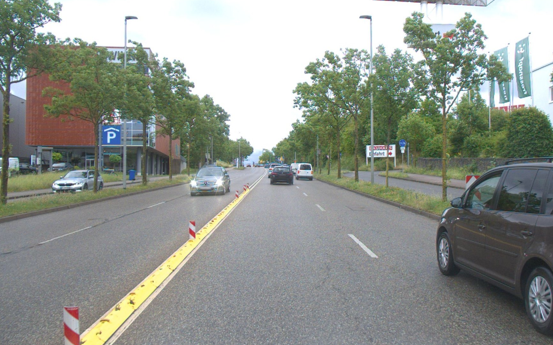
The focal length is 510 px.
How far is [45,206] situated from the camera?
19079 millimetres

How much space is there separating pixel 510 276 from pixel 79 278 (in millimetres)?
5460

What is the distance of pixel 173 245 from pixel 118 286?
10.4ft

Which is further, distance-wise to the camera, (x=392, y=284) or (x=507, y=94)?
(x=507, y=94)

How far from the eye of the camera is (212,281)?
6.93 meters

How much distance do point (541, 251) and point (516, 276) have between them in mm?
675

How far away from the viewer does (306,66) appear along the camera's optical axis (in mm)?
36422

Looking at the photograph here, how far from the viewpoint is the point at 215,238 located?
422 inches

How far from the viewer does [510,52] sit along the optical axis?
125 ft

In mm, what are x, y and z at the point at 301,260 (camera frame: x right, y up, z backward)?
(398, -1370, -8374)

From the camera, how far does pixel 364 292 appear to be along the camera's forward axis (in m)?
6.37

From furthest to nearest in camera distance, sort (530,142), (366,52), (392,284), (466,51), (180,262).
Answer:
(366,52) → (530,142) → (466,51) → (180,262) → (392,284)

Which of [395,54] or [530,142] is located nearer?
[395,54]

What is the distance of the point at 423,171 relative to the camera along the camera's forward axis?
161 ft

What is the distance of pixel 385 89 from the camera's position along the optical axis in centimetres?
2556

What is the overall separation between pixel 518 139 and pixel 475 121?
11.2 metres

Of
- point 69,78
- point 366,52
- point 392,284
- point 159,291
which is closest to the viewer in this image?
point 159,291

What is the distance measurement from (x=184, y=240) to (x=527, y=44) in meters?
33.4

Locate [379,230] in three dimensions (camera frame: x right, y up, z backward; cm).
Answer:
(255, -138, -1278)

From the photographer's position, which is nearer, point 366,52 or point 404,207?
point 404,207

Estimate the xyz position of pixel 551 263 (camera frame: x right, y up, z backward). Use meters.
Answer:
(2.61, -0.83, -4.84)

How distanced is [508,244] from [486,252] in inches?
24.4

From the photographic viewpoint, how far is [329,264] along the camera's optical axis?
805 centimetres
